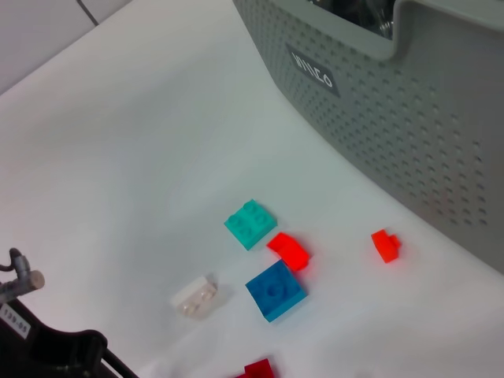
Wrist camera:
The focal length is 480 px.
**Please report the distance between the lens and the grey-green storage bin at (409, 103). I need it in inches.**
approximately 8.8 in

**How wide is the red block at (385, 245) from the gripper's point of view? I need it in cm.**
approximately 1.6 cm

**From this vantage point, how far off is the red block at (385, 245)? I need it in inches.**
approximately 12.3 in

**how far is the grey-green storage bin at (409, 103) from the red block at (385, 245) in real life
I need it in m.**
approximately 0.119 m

